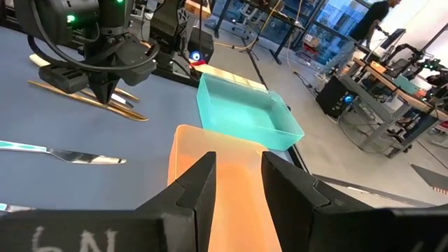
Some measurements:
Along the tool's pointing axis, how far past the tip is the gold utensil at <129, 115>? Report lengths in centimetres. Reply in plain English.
The fingertips would draw even with the gold utensil at <129, 115> after a forward move of 33.3 centimetres.
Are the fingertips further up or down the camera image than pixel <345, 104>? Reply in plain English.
The fingertips are further down in the camera image.
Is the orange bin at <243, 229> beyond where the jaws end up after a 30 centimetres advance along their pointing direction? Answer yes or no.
no
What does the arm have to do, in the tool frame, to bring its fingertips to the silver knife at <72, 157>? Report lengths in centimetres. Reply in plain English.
Using the gripper's own axes, the move from the fingertips to the silver knife at <72, 157> is 23.1 centimetres left, 10.6 centimetres down and 19.9 centimetres forward.
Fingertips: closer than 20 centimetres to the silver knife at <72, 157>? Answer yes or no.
no
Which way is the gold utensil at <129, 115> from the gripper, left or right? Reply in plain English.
To line up with the gold utensil at <129, 115>, the gripper must shift left.
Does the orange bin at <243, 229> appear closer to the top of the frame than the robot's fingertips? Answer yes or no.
No.
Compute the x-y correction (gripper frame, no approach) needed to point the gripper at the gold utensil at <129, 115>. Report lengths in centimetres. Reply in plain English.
The alignment correction needed for the gold utensil at <129, 115> in the end effector's frame is 19.4 centimetres left and 8.5 centimetres down.
